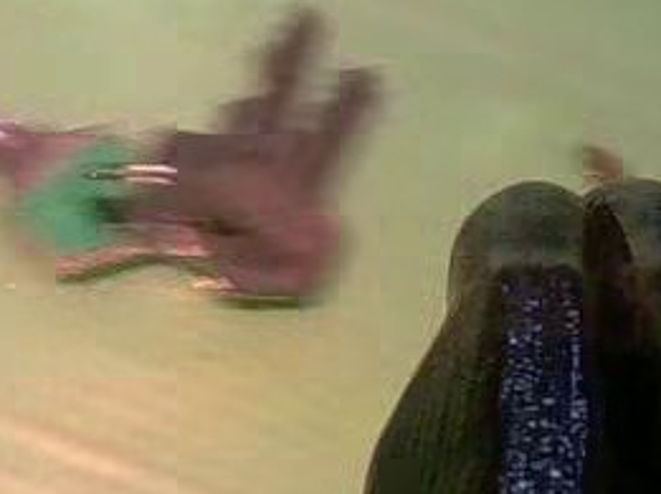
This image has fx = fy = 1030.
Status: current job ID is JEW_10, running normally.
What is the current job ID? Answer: The current job ID is JEW_10.
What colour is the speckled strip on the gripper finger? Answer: The speckled strip is dark blue with pale specks.
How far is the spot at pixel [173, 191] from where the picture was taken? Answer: 0.152 m
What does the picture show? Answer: A blurry view of a pale yellowish-green surface with a smeared brownish-purple and green shape on the left and dark gripper fingers at the lower right.
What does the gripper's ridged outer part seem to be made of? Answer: Dark plastic or rubber
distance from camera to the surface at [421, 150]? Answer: 0.164 m
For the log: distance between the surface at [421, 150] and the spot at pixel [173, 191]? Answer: 0.039 m
